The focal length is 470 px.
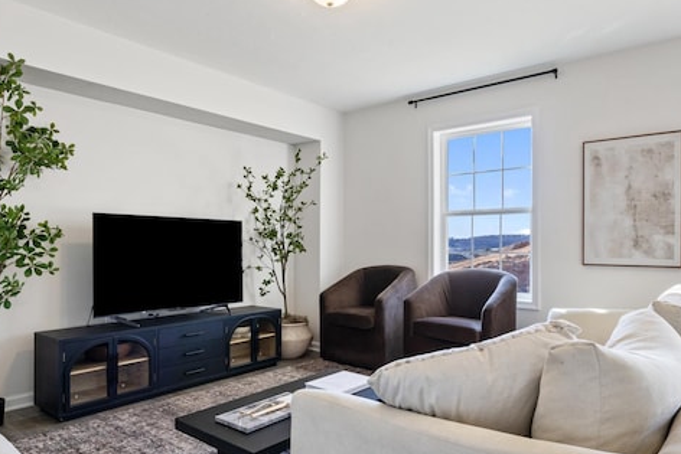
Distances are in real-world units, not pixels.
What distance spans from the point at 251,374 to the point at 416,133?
271cm

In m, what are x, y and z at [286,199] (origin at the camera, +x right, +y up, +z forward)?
(-0.54, 0.27, 4.83)

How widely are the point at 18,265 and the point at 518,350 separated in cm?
299

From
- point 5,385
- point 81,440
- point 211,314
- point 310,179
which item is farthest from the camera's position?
point 310,179

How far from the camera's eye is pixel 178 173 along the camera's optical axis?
161 inches

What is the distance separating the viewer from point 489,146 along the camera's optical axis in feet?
14.1

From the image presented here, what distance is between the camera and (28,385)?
10.5 feet

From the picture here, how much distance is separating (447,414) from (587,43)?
3.29 m

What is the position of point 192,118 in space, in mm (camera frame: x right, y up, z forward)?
(-1258, 915, 4114)

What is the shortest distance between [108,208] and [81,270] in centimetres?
50

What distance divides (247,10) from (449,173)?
7.82ft

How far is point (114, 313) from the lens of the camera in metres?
3.29

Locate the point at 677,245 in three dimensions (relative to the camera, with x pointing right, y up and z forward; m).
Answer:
(2.33, -0.13, 3.22)

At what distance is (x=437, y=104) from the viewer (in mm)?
4495

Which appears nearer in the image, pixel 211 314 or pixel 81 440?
pixel 81 440

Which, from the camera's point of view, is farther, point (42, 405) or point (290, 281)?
point (290, 281)

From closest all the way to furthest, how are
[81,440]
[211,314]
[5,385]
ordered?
[81,440] < [5,385] < [211,314]

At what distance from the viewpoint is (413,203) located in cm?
462

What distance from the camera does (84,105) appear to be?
352 cm

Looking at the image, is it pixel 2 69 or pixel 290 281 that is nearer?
pixel 2 69

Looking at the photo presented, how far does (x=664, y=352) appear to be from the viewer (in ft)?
3.77

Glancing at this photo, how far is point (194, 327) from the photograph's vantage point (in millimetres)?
3584

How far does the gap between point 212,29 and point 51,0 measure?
92 cm
